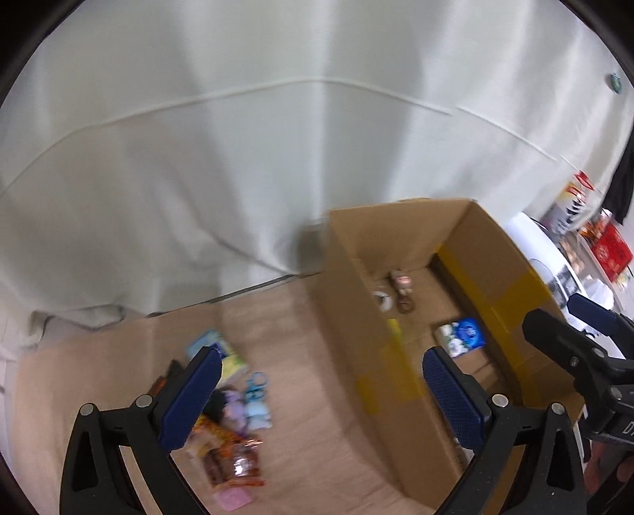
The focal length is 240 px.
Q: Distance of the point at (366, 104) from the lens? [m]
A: About 0.203 m.
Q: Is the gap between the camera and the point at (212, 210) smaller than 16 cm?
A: No.
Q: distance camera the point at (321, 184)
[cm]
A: About 29.0 cm.
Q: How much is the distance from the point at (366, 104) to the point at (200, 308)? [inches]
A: About 13.7 in.
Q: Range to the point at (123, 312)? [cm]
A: About 31.0 cm.
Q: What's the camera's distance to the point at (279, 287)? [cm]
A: About 38.0 cm.
